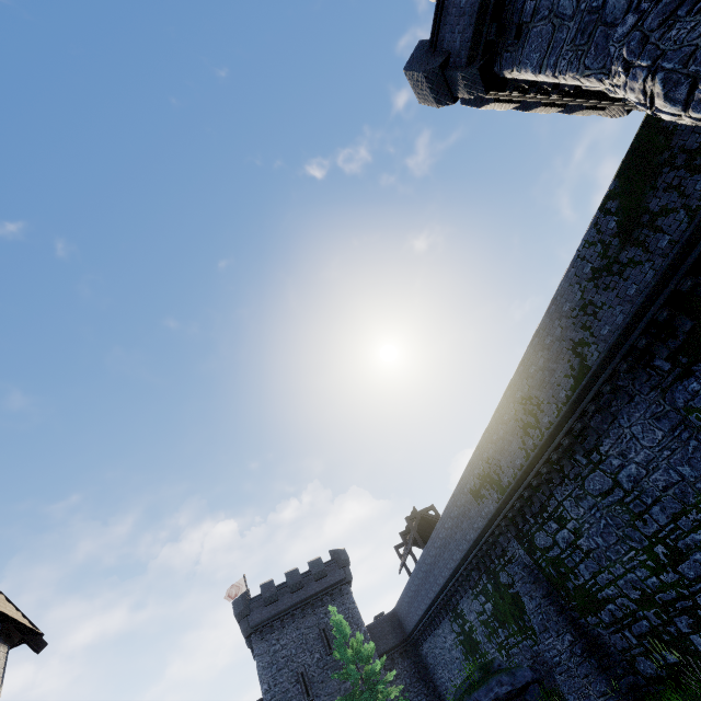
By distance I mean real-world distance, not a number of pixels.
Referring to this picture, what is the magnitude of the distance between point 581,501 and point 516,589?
8.36m

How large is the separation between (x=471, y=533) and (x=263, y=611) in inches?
943

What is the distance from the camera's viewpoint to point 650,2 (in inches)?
268

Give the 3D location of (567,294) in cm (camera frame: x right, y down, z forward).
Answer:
(766, -199, 1235)

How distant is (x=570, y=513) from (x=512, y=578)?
705cm

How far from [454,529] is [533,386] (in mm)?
12771

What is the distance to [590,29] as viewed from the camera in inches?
310

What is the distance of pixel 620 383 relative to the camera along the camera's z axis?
11898 mm

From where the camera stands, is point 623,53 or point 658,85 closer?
point 658,85

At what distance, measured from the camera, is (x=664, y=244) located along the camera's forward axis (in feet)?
31.6

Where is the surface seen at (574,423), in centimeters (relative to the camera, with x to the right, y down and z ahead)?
(853, 277, 1334)

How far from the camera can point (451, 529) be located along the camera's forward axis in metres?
22.7

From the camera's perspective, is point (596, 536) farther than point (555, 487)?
No

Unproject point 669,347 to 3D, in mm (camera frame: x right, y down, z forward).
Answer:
(9487, -81, 10414)

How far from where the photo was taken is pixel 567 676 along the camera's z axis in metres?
14.8

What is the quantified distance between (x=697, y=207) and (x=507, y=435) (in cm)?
1081

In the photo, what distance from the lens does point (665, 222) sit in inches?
374

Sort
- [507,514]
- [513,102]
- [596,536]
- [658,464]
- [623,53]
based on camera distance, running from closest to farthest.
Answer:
1. [623,53]
2. [658,464]
3. [513,102]
4. [596,536]
5. [507,514]

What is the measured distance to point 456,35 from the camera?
1052 cm

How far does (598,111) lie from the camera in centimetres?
1479

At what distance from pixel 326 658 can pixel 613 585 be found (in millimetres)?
28072

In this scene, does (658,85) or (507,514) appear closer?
(658,85)

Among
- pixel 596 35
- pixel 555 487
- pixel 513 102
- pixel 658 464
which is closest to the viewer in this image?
pixel 596 35
